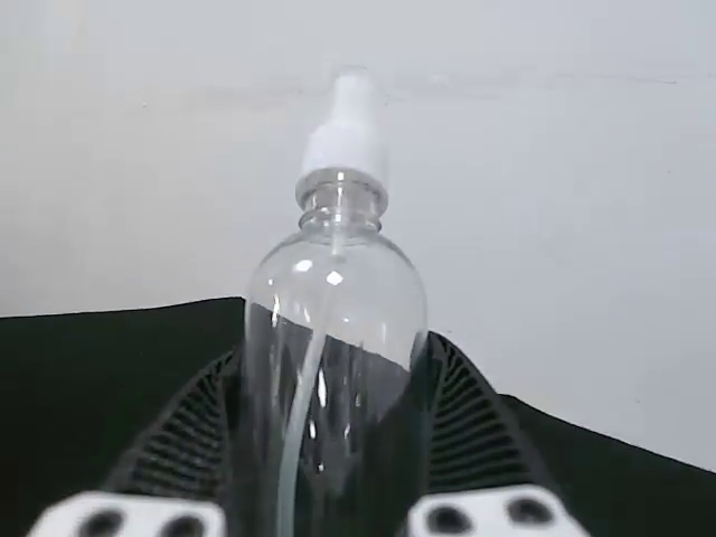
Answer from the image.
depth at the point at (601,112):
32 centimetres
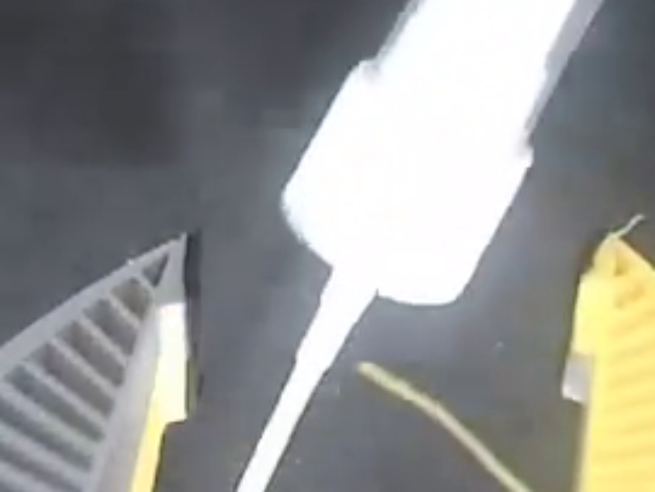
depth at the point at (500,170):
12 centimetres
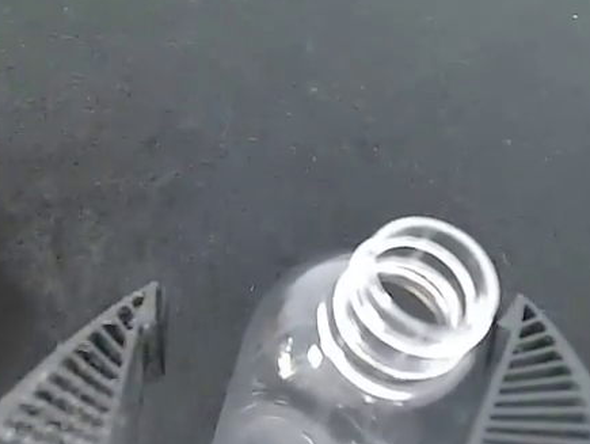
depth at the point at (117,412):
10 centimetres
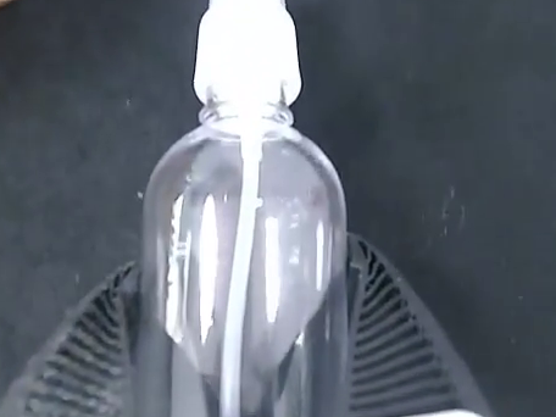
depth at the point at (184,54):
16 centimetres
